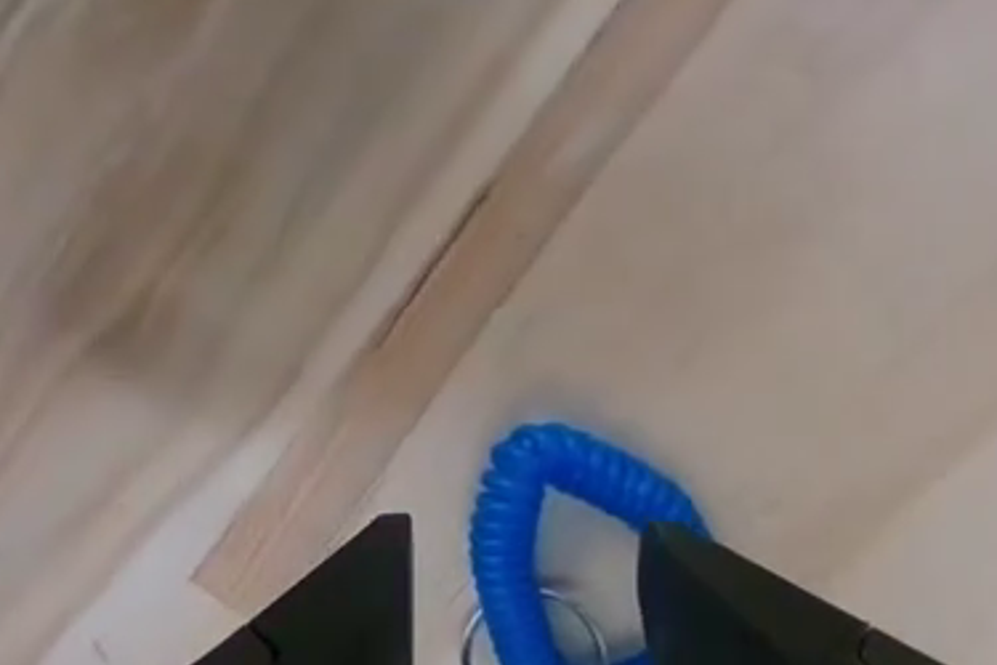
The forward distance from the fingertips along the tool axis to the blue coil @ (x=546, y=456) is 2.8 centimeters.
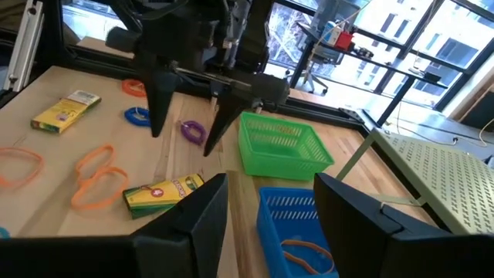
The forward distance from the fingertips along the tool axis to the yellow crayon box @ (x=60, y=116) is 24.2 centimeters.
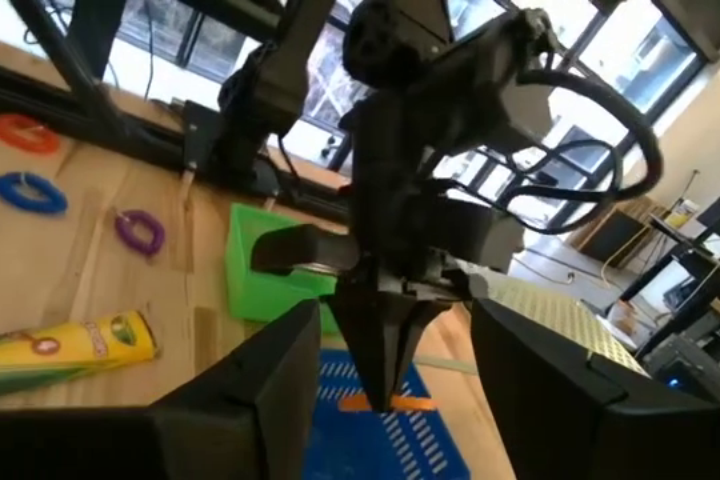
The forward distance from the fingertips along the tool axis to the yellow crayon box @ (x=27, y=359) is 11.6 centimeters.
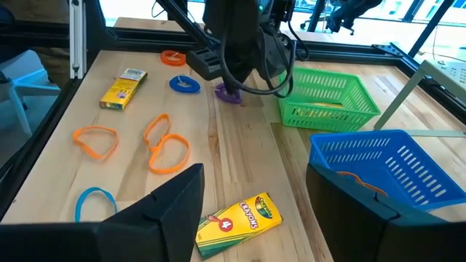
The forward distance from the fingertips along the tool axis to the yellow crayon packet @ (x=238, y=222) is 10.6 centimeters.
